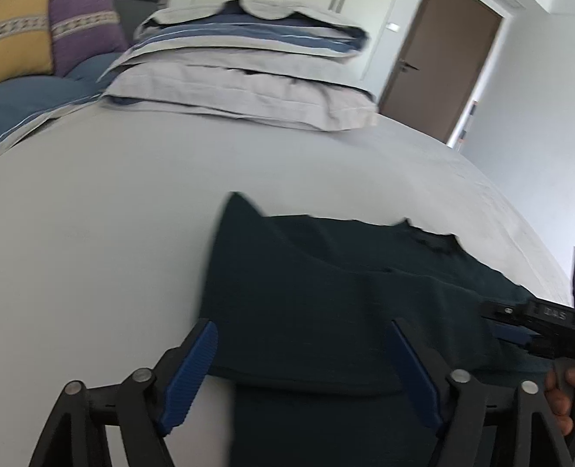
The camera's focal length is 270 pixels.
- the white bed seen at (x=81, y=251) z distance from camera (cm): 18.6
- deeper object, the surface at (x=346, y=45) vs the surface at (x=132, y=331): surface at (x=346, y=45)
- nearer of the surface at (x=410, y=174) and the surface at (x=122, y=363): surface at (x=122, y=363)
- larger camera distance the surface at (x=161, y=174) or the surface at (x=193, y=92): surface at (x=193, y=92)
- the surface at (x=197, y=203) camera range (cm): 28.0
